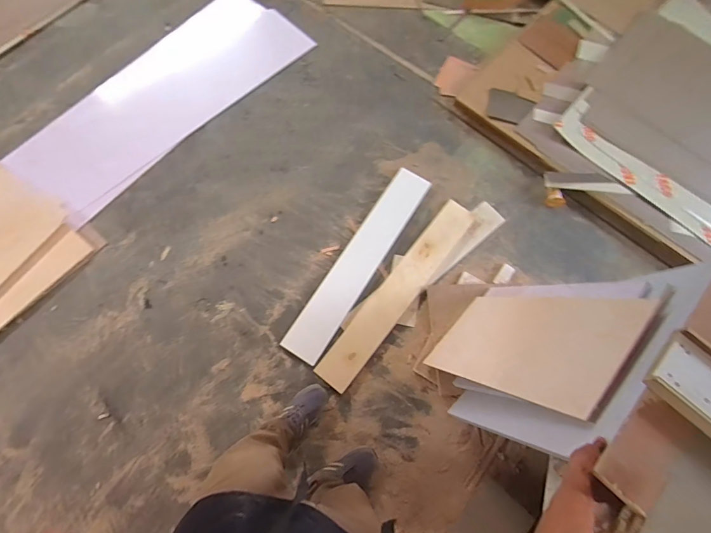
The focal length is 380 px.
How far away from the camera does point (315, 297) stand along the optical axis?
1448 millimetres

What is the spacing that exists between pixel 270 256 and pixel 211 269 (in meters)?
0.23

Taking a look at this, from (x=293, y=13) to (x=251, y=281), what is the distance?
56.67 inches

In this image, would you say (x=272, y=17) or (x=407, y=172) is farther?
(x=272, y=17)

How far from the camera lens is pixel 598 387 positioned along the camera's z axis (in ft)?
2.67

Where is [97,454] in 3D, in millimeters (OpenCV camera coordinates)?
(-850, 620, 1251)

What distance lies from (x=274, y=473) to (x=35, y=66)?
210.9 centimetres

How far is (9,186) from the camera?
5.025 ft

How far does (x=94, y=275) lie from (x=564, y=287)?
1.65 metres

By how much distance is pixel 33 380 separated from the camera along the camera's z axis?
1306 millimetres

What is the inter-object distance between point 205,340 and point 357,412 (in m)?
0.60

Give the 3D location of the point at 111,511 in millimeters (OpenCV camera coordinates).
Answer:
(-770, 772, 1197)

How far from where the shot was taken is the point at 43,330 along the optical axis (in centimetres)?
136.0

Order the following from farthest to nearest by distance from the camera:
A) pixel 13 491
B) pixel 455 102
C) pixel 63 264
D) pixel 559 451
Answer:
pixel 455 102 > pixel 63 264 > pixel 13 491 > pixel 559 451

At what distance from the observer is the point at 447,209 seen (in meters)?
1.58

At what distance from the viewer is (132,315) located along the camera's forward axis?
138.6 centimetres

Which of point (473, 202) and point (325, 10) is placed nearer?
point (473, 202)

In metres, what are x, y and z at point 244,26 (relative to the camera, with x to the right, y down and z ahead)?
(-0.573, -1.233, 1.953)

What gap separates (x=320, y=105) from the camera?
167.4 centimetres

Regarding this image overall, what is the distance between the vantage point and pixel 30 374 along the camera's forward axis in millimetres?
1309

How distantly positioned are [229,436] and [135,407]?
0.34 metres

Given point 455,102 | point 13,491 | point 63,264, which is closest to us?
point 13,491

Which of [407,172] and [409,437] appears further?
[407,172]
